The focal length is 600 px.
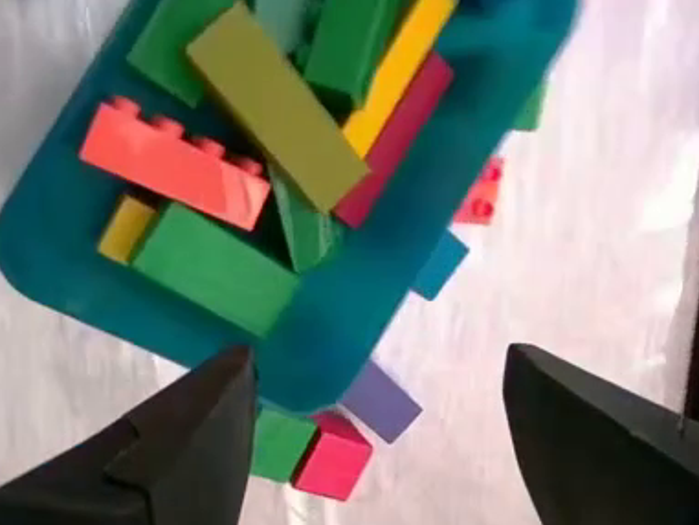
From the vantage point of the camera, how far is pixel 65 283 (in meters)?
0.184

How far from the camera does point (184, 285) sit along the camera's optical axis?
0.214m

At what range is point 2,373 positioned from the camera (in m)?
0.227

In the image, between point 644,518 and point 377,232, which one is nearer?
point 644,518

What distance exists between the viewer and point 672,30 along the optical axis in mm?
331

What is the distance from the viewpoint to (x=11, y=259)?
6.53 inches

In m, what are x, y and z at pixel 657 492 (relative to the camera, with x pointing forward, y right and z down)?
(0.067, 0.034, 0.026)

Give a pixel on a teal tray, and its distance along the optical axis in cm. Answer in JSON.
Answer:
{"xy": [283, 188], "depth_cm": 21.7}

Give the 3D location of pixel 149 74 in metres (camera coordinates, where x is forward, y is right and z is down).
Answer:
(0.200, -0.068, -0.064)

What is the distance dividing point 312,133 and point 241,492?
139 millimetres

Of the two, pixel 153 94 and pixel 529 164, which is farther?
pixel 529 164

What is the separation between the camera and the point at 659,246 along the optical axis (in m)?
0.370

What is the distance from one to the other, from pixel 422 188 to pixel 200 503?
0.174 metres

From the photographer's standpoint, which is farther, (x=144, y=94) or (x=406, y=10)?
(x=406, y=10)

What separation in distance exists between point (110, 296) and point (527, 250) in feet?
0.717

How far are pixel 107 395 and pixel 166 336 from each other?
0.229ft

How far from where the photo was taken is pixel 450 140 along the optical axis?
0.230 metres

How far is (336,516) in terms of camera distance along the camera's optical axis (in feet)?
1.044
